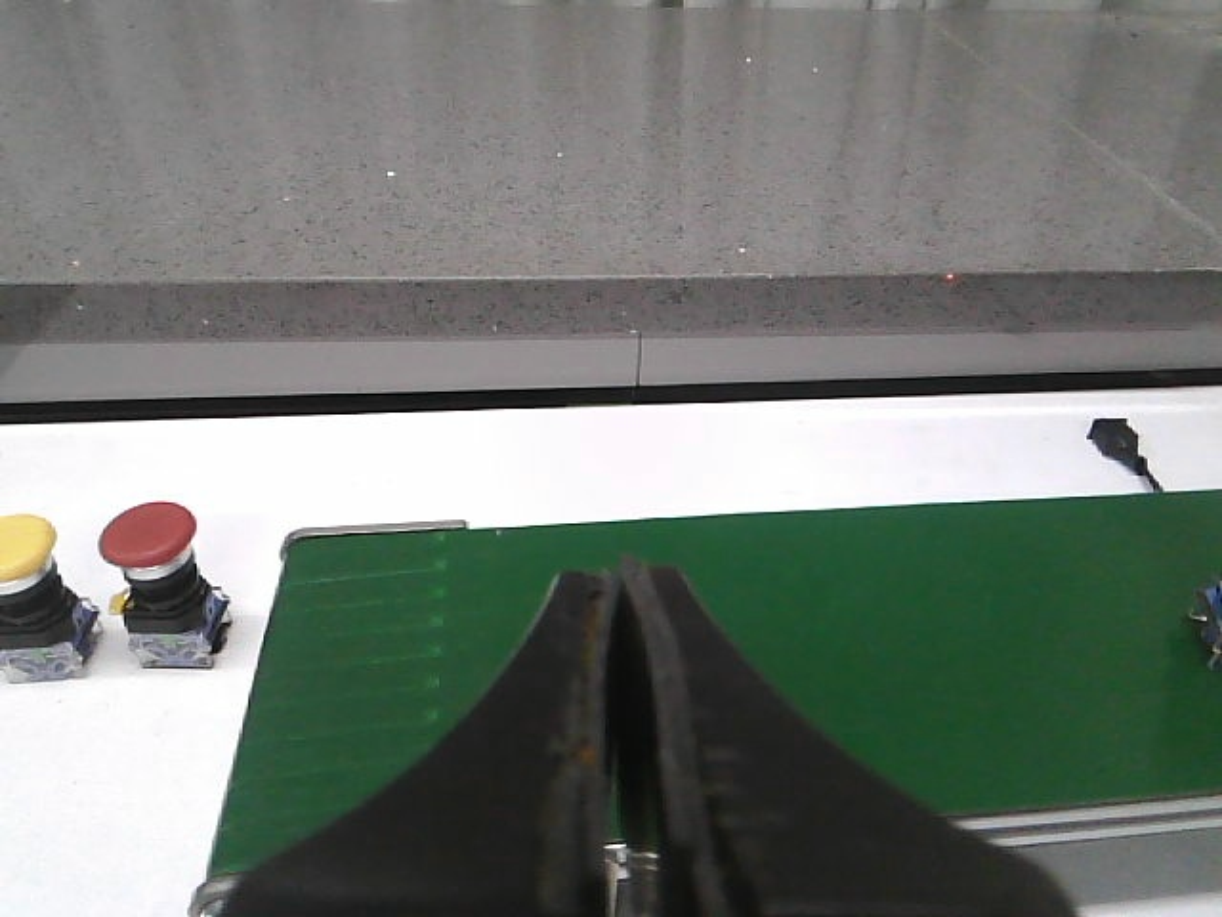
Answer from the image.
[request] Quick check: the red button wider than 63 mm? Answer yes or no.
[reply] no
[request] From where this photo was taken, how far away is the red button in mm? No need to be exact. Answer in a sentence.
[reply] I'd estimate 392 mm.
